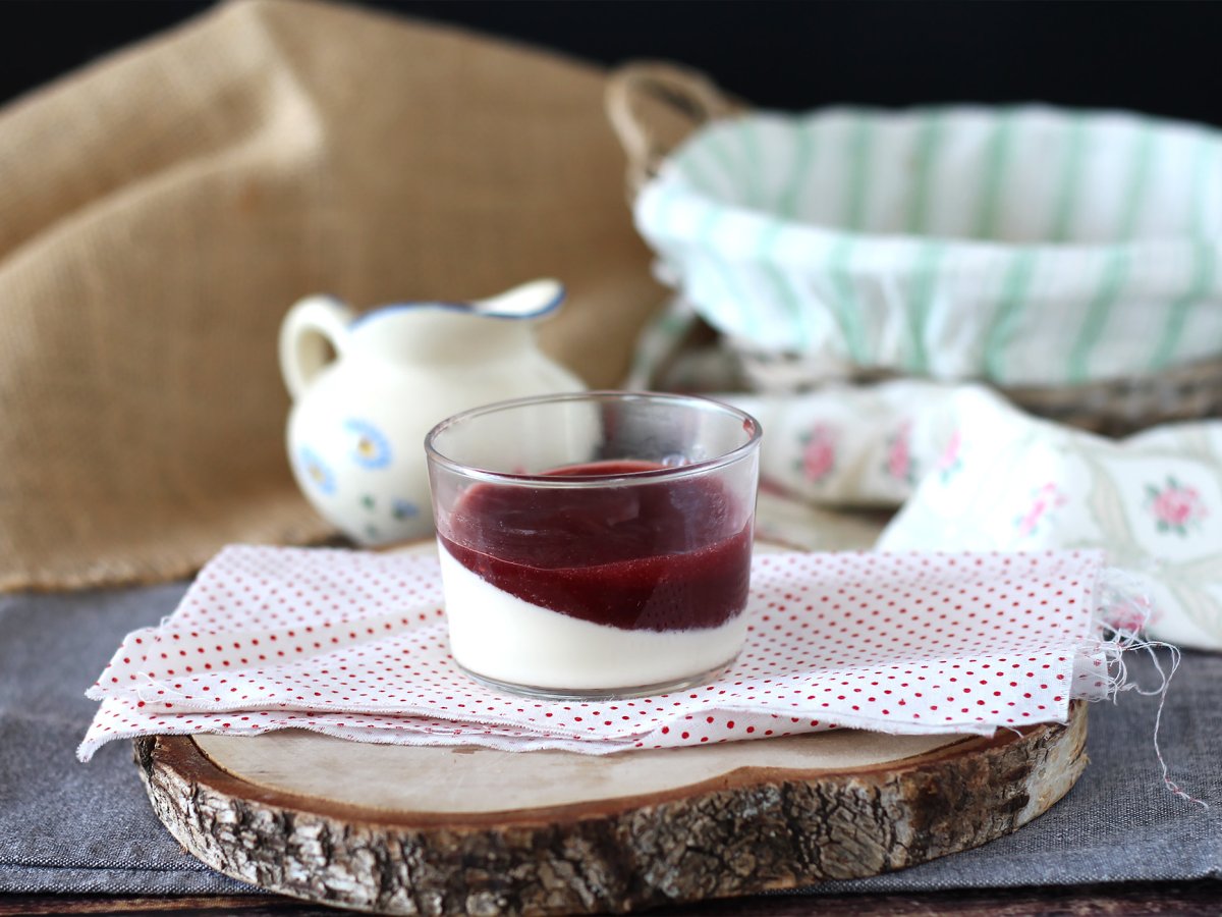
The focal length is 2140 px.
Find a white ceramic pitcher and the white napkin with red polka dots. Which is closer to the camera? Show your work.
White ceramic pitcher: at (399, 395), depth ≈ 68.8 cm
White napkin with red polka dots: at (775, 686), depth ≈ 52.7 cm
Depths: 52.7 < 68.8
Answer: white napkin with red polka dots
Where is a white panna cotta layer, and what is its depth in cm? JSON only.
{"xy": [569, 641], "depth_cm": 52.7}
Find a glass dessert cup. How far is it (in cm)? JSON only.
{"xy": [594, 540], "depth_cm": 52.0}
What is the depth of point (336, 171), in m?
0.84
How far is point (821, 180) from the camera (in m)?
0.92
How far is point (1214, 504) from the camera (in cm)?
64.3
